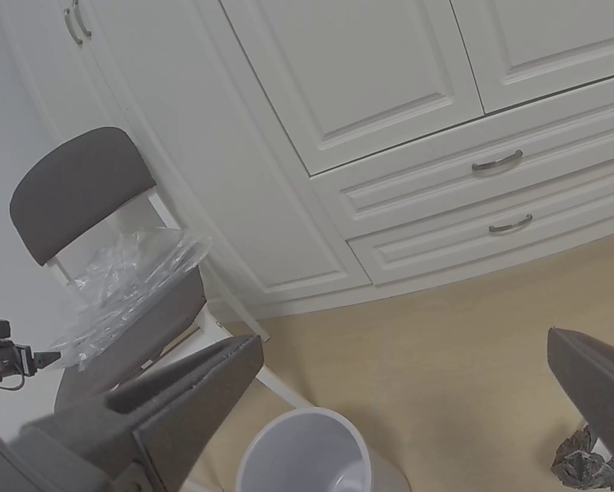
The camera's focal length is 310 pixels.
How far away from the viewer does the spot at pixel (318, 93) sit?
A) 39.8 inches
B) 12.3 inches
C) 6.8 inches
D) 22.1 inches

D

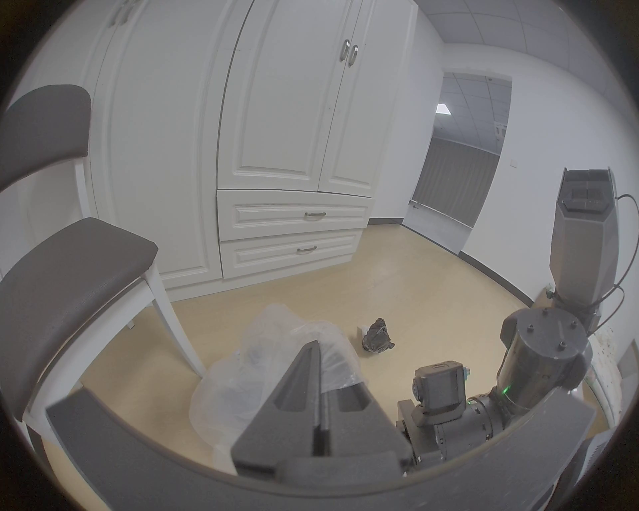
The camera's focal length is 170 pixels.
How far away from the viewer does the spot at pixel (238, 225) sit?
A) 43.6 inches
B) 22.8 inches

B

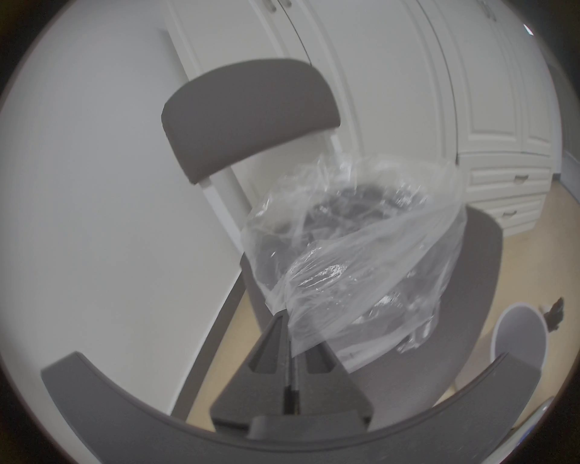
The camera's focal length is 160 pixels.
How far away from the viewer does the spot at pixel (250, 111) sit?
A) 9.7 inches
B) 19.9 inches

A

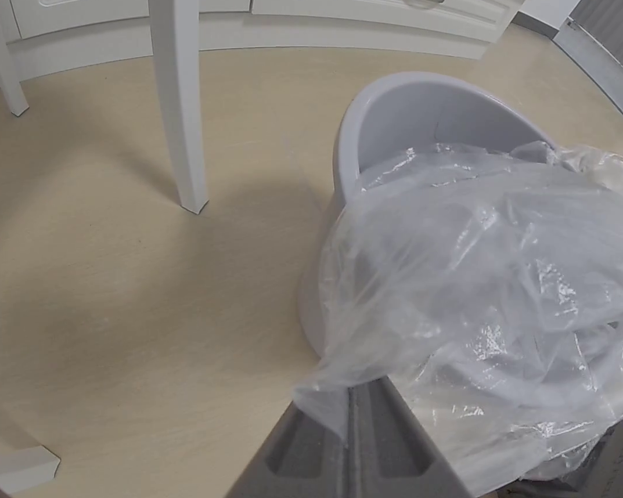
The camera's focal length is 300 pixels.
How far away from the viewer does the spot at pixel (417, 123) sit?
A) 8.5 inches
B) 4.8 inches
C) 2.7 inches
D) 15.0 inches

A

